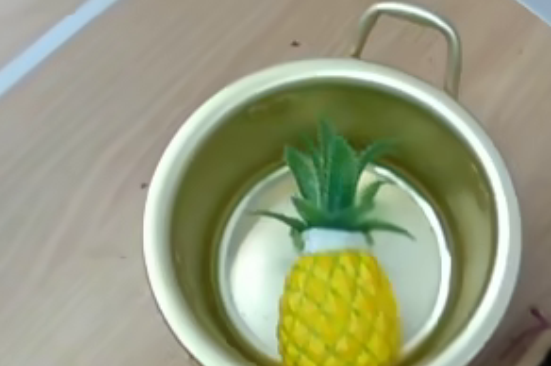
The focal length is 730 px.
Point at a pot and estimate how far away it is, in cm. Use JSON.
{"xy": [219, 259], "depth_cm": 36.9}
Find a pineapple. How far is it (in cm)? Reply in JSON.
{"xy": [336, 325], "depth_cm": 32.2}
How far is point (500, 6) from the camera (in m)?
0.45
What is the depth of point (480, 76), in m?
0.43
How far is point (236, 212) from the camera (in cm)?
37.7
